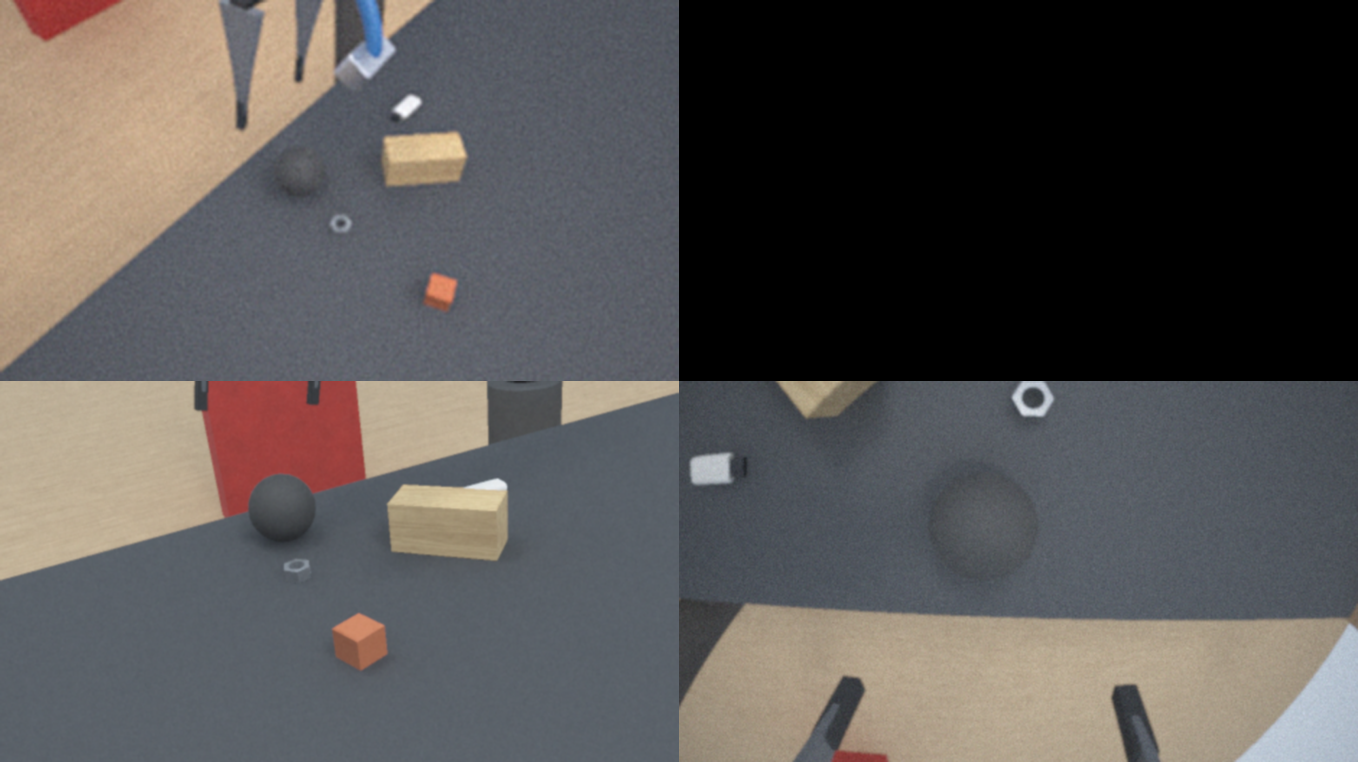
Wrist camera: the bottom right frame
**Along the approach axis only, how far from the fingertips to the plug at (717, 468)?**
6 centimeters

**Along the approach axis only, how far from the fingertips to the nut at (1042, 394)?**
10 centimeters

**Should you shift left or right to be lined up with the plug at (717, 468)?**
Left

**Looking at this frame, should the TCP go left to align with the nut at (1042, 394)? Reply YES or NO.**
NO

